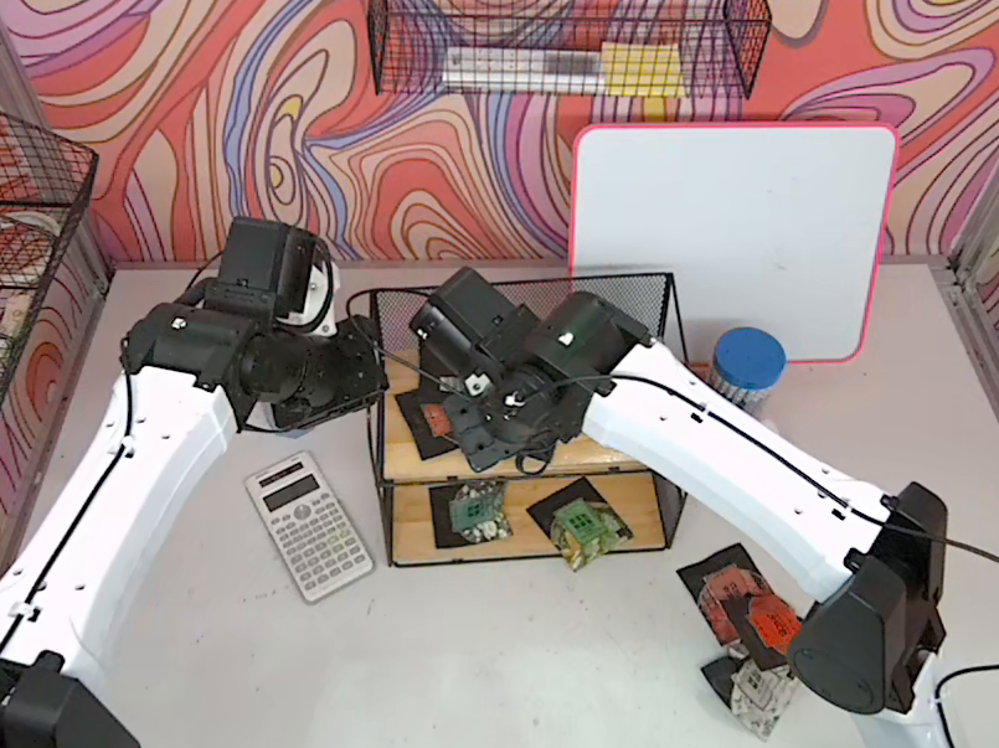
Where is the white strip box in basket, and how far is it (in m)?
(468, 73), 0.836 m
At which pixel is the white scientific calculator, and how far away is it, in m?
(304, 520), 0.971 m
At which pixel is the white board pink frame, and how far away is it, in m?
(786, 232), 0.998 m
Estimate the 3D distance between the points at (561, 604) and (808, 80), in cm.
65.6
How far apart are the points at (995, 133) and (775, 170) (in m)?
0.360
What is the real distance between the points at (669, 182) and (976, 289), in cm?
57.6
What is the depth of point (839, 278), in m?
1.023
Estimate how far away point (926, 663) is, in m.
0.572
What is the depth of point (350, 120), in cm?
109.9
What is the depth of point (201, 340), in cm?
55.2
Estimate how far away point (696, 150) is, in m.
0.955
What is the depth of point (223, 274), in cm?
61.5
